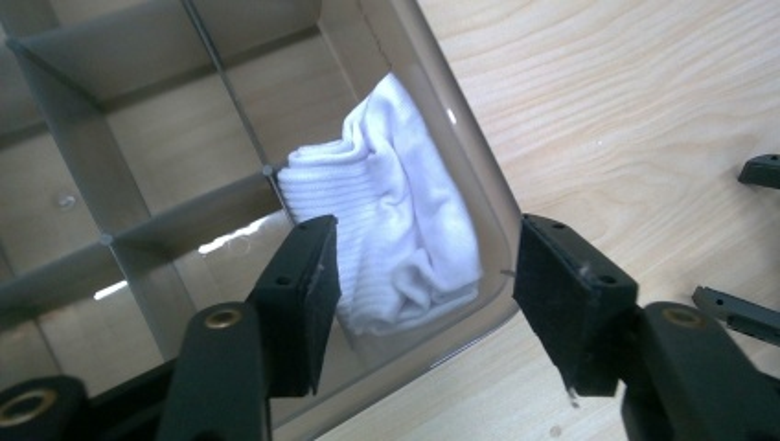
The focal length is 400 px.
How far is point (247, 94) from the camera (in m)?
0.197
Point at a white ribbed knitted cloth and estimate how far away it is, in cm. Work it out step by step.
Position in the image: (368, 179)
Opposite edges: (342, 131), (428, 320)
Size in the image = √((428 - 342)² + (320 - 131)²) = 208 px
True size ≈ 7.5 cm
Distance = focal length × true size / size in the image = 400 × 7.5 / 208 = 14.4 cm
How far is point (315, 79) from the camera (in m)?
0.204
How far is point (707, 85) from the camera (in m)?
0.252
